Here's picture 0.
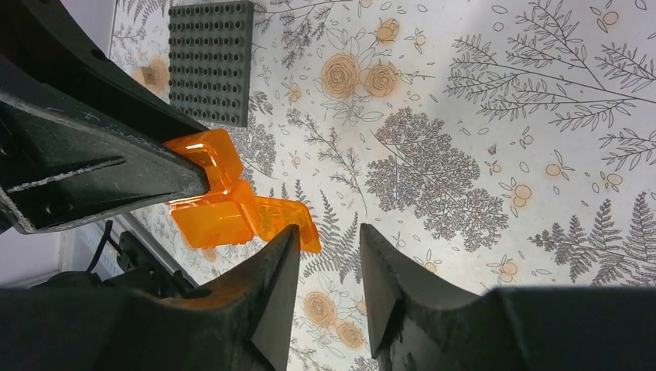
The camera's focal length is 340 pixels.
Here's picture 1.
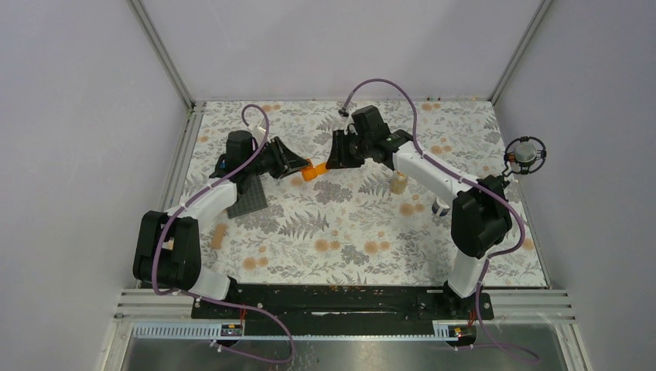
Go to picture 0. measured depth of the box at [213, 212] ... 164 millimetres
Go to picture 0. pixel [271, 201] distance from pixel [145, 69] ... 393 millimetres
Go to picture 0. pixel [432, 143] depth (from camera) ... 270 millimetres
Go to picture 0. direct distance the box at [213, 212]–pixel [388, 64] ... 195 millimetres
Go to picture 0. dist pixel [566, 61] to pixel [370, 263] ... 203 millimetres
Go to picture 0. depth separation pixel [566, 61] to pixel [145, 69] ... 229 millimetres
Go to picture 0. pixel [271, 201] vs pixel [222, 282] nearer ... pixel [222, 282]
